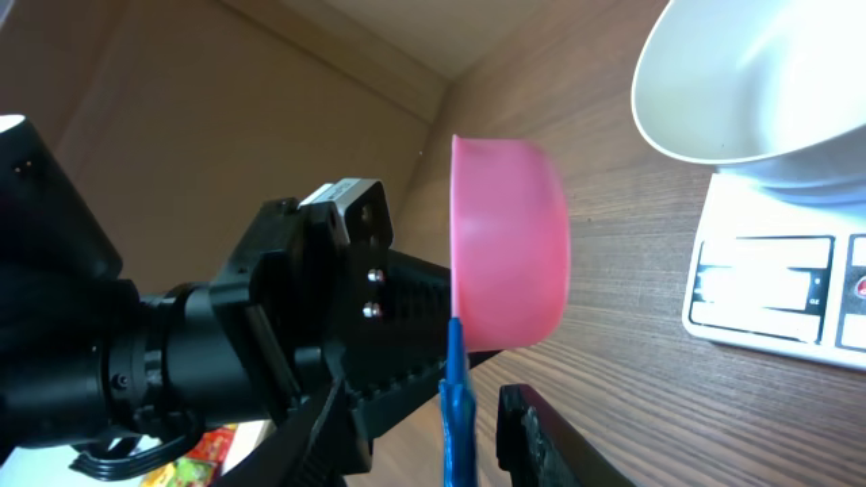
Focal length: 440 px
<question>Aligning with the pink scoop at column 509, row 209. Lateral correction? Vertical correction? Answer in centimeters.</question>
<answer>The planar move that aligns the end effector with the pink scoop at column 509, row 209 is 2 cm to the right and 3 cm up.</answer>
<question>How far away along the pointing direction is the pink scoop at column 509, row 209 from the gripper fingertips? Answer in centimeters.</question>
<answer>For the fingertips to be even with the pink scoop at column 509, row 209, the arm must advance 4 cm.</answer>
